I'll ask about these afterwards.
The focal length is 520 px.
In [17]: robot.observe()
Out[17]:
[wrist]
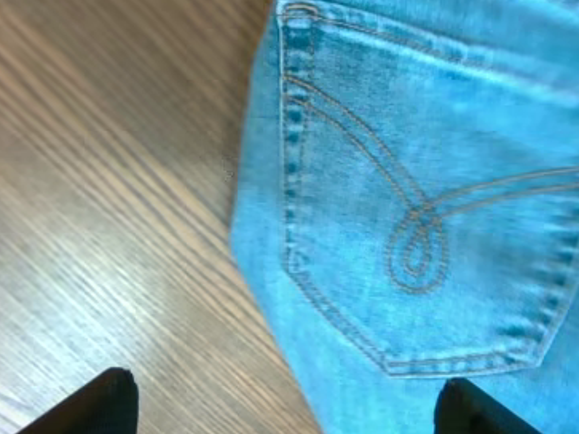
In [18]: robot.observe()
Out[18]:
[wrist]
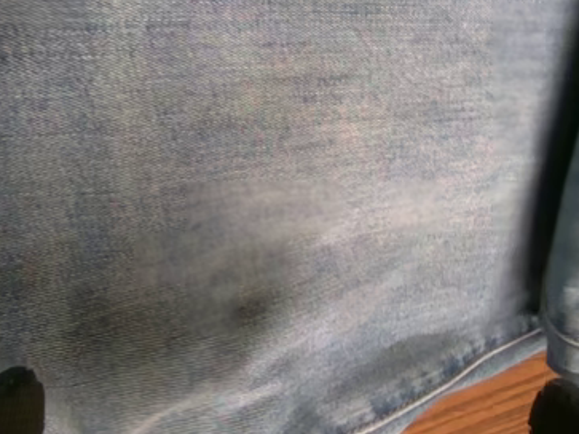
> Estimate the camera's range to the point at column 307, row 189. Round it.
Measured from the camera, the point at column 307, row 189 is 16 centimeters away.
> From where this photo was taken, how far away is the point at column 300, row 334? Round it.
The estimated depth of the point at column 300, row 334 from the camera is 19 centimeters.
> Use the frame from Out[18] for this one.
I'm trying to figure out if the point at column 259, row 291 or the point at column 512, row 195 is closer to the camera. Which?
Looking at the point at column 259, row 291 and the point at column 512, row 195, the camera sits closer to the point at column 259, row 291.
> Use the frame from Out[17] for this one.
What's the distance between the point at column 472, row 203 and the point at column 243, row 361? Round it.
In the real scene, the point at column 472, row 203 and the point at column 243, row 361 are separated by 15 centimeters, point to point.
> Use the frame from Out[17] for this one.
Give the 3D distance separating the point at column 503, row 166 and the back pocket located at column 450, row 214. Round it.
Going straight from the point at column 503, row 166 to the back pocket located at column 450, row 214 covers 4 centimeters.
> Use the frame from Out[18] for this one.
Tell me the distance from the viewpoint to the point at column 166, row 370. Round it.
From the look of it, the point at column 166, row 370 is 17 centimeters from the camera.
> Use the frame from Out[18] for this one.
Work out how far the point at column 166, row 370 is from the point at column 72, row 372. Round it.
The point at column 166, row 370 and the point at column 72, row 372 are 3 centimeters apart.
